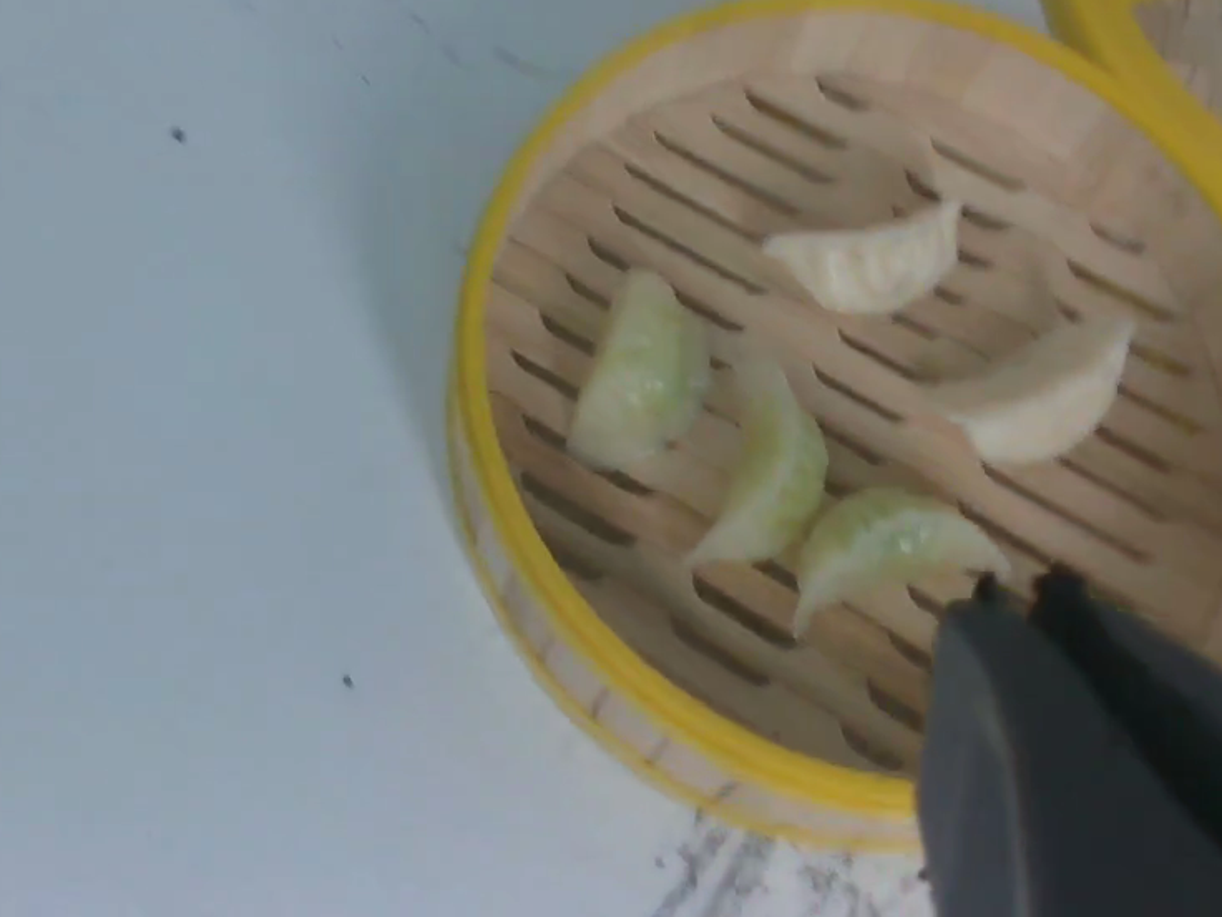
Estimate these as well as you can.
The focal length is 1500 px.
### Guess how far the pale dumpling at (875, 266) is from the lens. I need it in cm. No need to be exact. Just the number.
42

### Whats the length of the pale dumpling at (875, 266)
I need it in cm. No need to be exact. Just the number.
4

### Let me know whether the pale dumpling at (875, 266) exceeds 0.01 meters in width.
Yes

